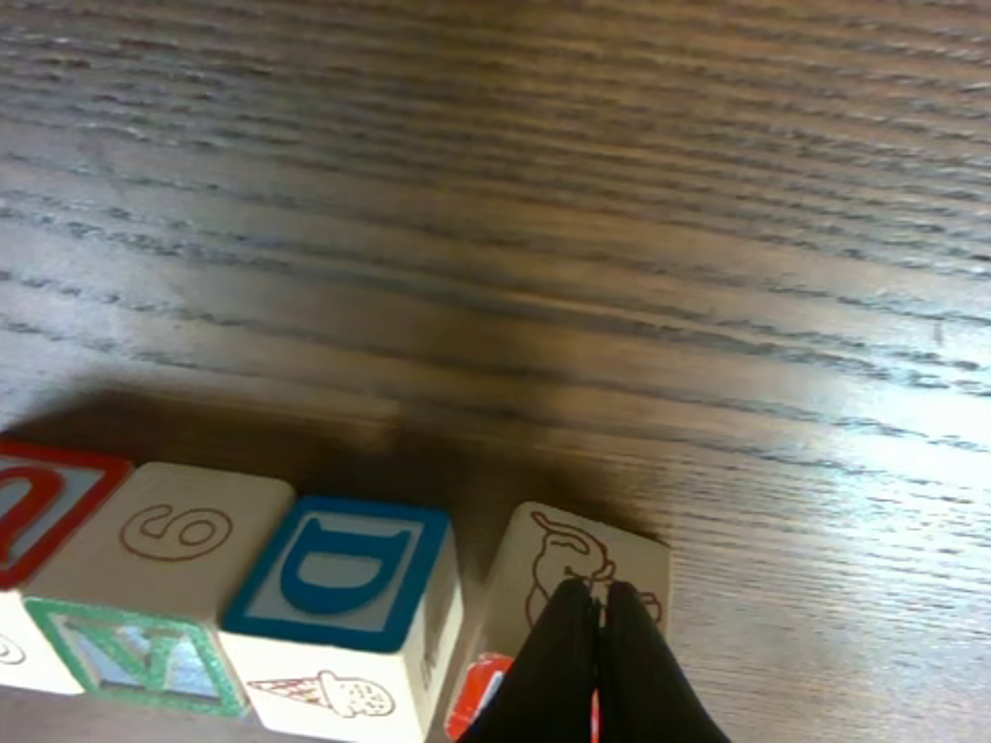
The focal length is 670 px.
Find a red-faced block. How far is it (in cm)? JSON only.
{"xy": [23, 492], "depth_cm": 11.4}
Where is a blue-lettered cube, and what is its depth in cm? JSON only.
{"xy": [343, 611], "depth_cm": 10.1}
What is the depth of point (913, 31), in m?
0.072
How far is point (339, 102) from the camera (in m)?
0.083
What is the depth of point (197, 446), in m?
0.121
